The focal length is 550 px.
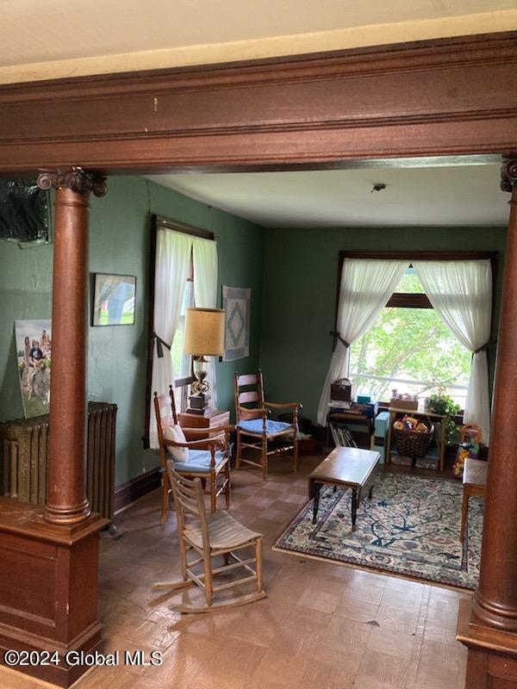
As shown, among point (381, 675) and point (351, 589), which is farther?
point (351, 589)

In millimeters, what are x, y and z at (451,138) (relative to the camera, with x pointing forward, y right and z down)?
(1887, 666, -714)

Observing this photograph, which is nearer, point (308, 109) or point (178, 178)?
point (308, 109)

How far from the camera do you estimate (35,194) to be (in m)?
3.42

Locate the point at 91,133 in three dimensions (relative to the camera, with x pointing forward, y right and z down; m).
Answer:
(2.34, -0.72, -0.91)

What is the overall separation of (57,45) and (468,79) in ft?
5.20

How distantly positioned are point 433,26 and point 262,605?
300cm

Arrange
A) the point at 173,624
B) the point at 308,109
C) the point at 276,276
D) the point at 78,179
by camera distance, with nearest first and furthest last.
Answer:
the point at 308,109, the point at 78,179, the point at 173,624, the point at 276,276

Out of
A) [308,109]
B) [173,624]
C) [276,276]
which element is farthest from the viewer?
[276,276]

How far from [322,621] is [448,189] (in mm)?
3381

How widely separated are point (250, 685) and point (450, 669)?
101 cm

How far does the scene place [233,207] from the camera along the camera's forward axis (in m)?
5.82

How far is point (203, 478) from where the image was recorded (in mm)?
4344

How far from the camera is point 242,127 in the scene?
2117mm

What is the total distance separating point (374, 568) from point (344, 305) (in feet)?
12.3

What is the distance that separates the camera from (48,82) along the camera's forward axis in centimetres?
238

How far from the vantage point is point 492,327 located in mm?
6262

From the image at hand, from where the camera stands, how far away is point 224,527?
10.7 ft

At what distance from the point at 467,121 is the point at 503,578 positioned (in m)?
1.58

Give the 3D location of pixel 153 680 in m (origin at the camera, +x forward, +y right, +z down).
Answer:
(2.54, -0.49, 1.57)

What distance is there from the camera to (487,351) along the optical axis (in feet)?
20.6

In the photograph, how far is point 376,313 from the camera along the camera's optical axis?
671cm
